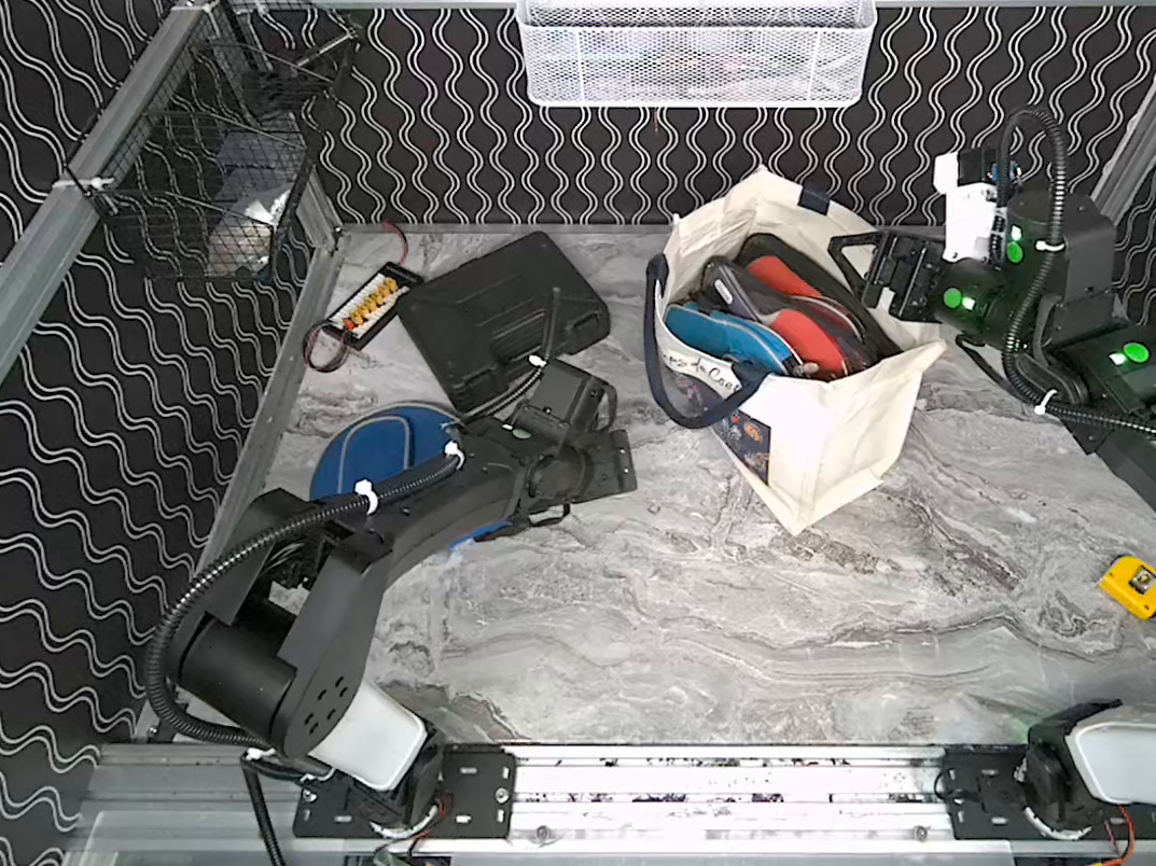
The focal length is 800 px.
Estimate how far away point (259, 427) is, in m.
1.07
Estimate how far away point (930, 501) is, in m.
0.95
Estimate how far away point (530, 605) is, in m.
0.88
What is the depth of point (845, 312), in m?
0.91
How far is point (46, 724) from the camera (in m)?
0.71
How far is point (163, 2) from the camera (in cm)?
88.4
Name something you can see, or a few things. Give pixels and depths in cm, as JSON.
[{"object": "dark grey paddle case", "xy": [773, 273], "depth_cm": 99.4}, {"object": "teal paddle case", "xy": [707, 331], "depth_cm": 95.5}, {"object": "cream canvas tote bag", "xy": [764, 330], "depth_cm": 87.8}, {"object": "red paddle case", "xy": [823, 330], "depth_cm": 87.8}, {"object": "black plastic case", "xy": [462, 321], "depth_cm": 104.7}]
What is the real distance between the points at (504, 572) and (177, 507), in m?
0.37
